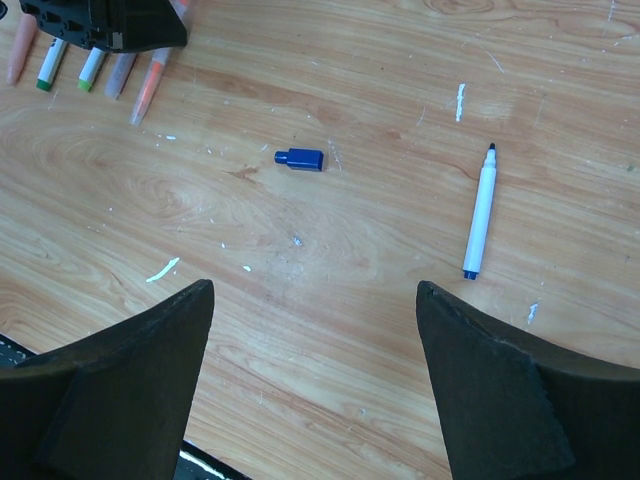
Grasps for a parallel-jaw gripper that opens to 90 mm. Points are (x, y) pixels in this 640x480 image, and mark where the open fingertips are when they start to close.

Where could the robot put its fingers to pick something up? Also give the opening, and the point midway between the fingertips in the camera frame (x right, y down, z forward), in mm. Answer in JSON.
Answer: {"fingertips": [[455, 207], [508, 216]], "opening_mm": 32, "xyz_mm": [105, -16, 247]}

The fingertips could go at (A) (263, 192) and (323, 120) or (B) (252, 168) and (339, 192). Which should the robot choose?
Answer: A

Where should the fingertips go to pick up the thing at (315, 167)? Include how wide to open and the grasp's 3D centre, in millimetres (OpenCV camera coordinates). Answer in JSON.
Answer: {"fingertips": [[296, 185], [304, 137]], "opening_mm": 35, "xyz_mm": [-12, -55, 279]}

